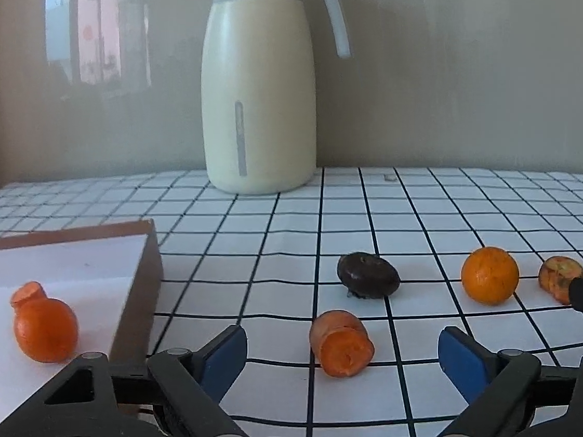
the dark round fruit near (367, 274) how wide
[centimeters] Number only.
4.1
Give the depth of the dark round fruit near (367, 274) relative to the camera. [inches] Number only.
9.6
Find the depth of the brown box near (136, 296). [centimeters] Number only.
19.3
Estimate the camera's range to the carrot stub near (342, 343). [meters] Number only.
0.184
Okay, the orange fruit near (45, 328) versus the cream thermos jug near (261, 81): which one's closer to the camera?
orange fruit
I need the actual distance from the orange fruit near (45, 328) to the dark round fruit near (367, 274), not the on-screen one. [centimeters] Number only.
19.8
